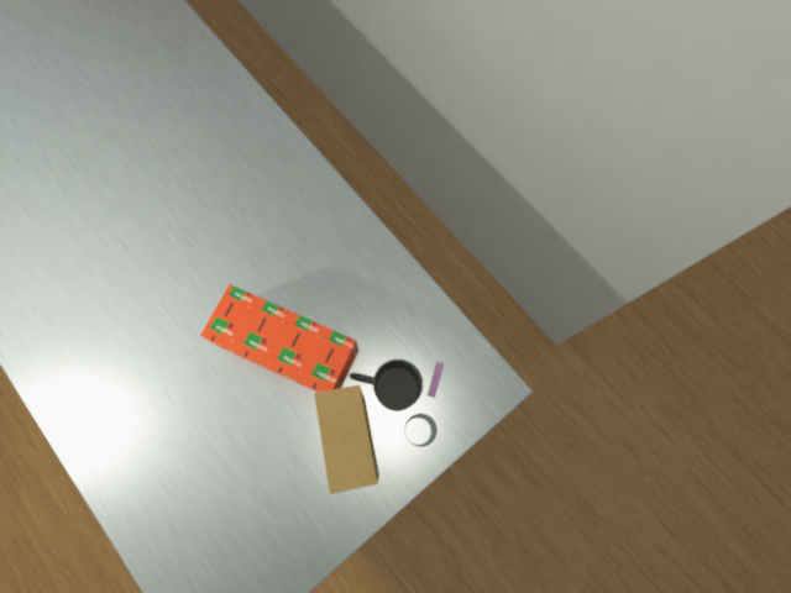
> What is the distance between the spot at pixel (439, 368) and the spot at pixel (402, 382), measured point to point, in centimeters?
6.6
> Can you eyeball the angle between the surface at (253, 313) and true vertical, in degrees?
90
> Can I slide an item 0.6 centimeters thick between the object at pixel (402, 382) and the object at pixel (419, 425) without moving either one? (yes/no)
yes
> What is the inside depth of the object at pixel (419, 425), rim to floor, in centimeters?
6.9
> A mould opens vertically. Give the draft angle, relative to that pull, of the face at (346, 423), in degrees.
90
